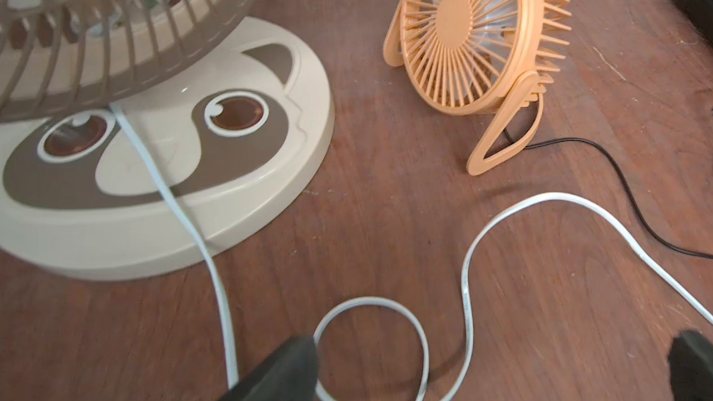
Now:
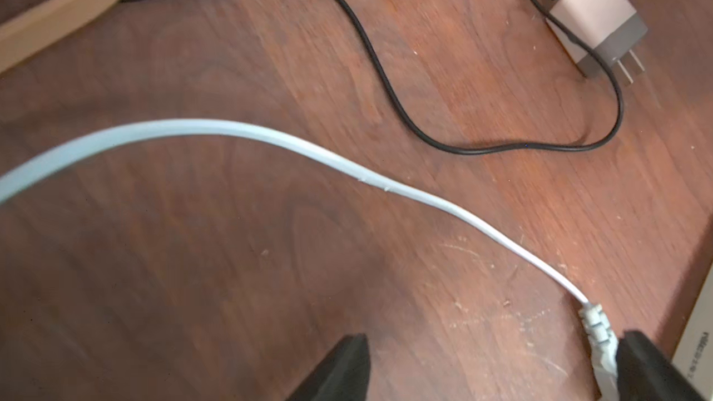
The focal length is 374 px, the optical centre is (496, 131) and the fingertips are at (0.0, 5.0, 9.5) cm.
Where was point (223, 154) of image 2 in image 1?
[557, 222]
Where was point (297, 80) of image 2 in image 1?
[589, 194]
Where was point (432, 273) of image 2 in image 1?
[660, 320]
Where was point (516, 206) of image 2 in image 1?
out of view
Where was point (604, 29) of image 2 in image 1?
out of view
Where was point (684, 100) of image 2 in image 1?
out of view
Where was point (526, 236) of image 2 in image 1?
out of view
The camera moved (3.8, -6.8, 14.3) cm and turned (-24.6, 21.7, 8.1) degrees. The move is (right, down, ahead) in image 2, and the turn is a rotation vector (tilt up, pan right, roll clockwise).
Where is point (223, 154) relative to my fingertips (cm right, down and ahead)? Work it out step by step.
Match in image 1: (557, 222)
Lens distortion: small
Corrected for the turn = (557, 222) rotated by (24.6, -21.7, -8.1) degrees = (412, 58)
Parallax in x = 412 - 223 = 189 px
Pixels from centre = 412 - 496 = -84 px
Depth = (focal length · move right - pixels from centre · move ahead) / parallax = (374 · 3.8 - (-84) · 14.3) / 189 = (1421.2 - (-1201.2)) / 189 = 2622.4 / 189 = 13.9 cm
Right of the camera = (x - centre x) · depth / focal length = (223 - 496) · 13.9 / 374 = -10.1 cm
Down from the camera = (y - centre y) · depth / focal length = (154 - 131) · 13.9 / 374 = 0.9 cm
Offset = (right, down, depth) - fingertips = (-10.1, 0.9, 13.9) - (0.0, 5.0, 9.5) = (-10.1, -4.1, 4.4) cm
Between the fingers? no
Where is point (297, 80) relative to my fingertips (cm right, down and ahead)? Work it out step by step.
Match in image 1: (589, 194)
Lens distortion: small
Corrected for the turn = (589, 194) rotated by (24.6, -21.7, -8.1) degrees = (440, 26)
Parallax in x = 440 - 297 = 143 px
Pixels from centre = 440 - 496 = -56 px
Depth = (focal length · move right - pixels from centre · move ahead) / parallax = (374 · 3.8 - (-56) · 14.3) / 143 = (1421.2 - (-800.8)) / 143 = 2222 / 143 = 15.5 cm
Right of the camera = (x - centre x) · depth / focal length = (297 - 496) · 15.5 / 374 = -8.2 cm
Down from the camera = (y - centre y) · depth / focal length = (80 - 131) · 15.5 / 374 = -2.1 cm
Offset = (right, down, depth) - fingertips = (-8.2, -2.1, 15.5) - (0.0, 5.0, 9.5) = (-8.2, -7.1, 6.0) cm
Between the fingers? no
